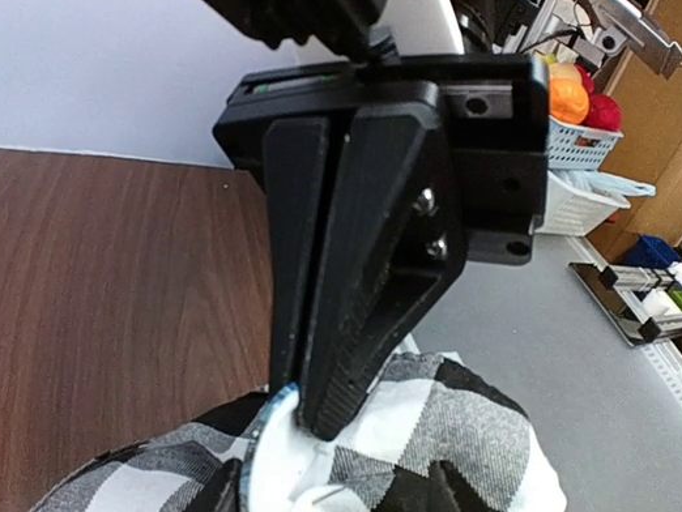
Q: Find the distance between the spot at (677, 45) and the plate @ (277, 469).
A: They're about 0.600 m apart.
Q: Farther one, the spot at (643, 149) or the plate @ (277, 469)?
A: That would be the spot at (643, 149).
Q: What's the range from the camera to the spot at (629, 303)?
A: The camera is 0.578 m from the spot at (629, 303).
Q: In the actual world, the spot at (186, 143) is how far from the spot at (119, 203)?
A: Roughly 0.150 m.
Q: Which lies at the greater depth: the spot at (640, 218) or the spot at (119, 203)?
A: The spot at (640, 218), I'd say.
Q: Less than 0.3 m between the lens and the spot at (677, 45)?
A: no
